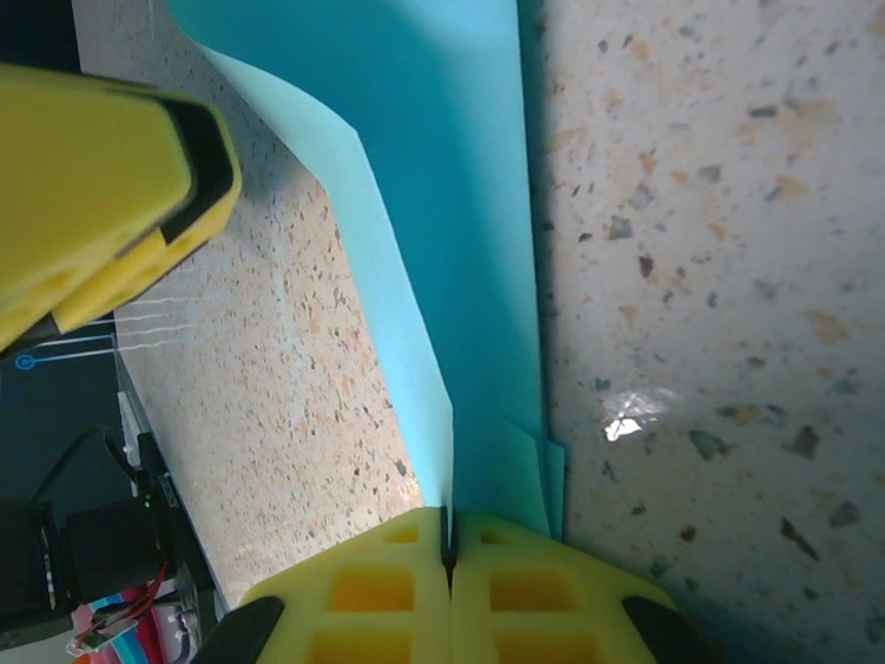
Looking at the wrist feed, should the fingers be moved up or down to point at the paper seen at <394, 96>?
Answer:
up
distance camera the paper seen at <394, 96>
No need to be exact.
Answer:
~9cm
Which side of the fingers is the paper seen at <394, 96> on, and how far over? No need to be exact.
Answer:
1cm left
